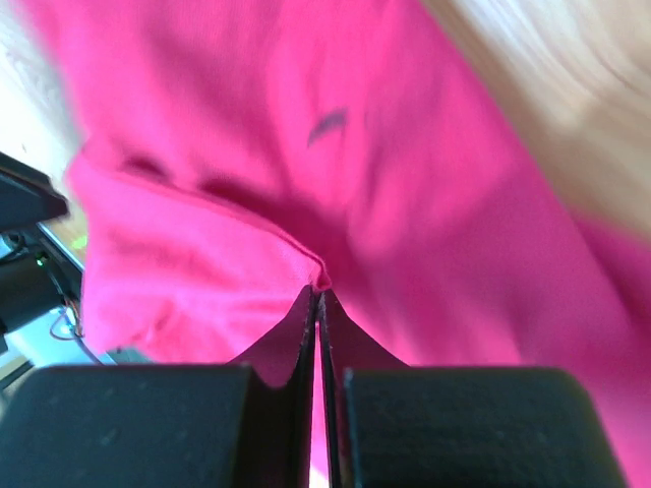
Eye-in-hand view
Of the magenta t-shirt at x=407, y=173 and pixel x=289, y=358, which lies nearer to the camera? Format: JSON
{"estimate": "pixel x=289, y=358"}
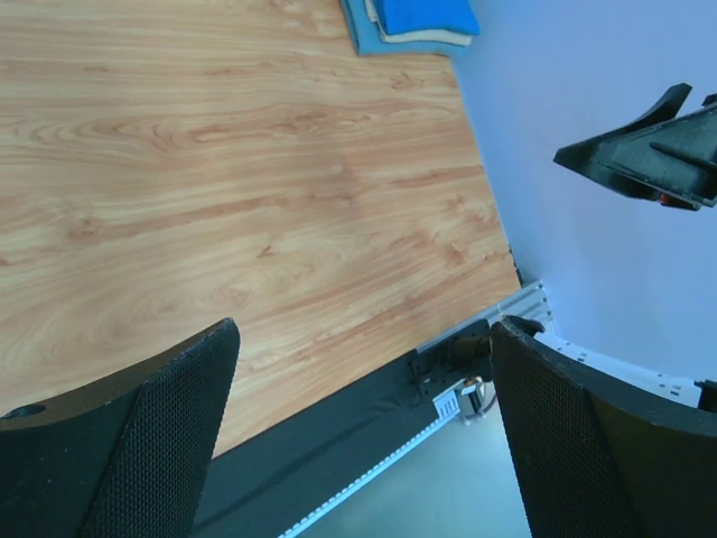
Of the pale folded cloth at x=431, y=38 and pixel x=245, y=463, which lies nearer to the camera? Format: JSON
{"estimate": "pixel x=245, y=463"}
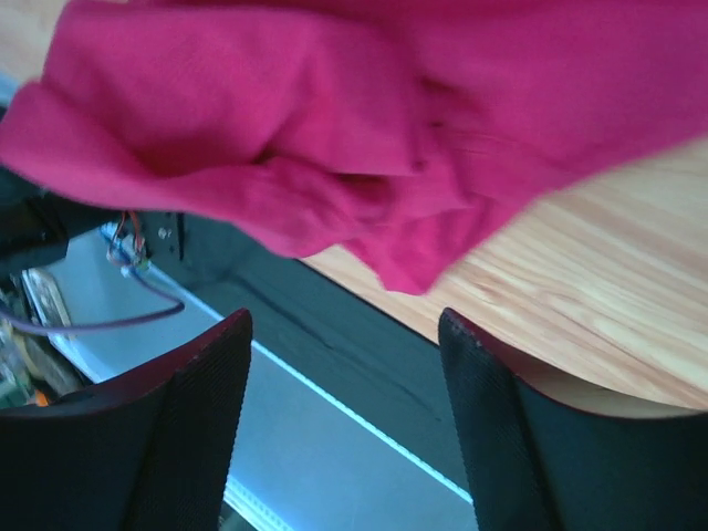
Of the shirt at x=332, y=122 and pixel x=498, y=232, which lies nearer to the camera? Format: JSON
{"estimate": "shirt at x=332, y=122"}
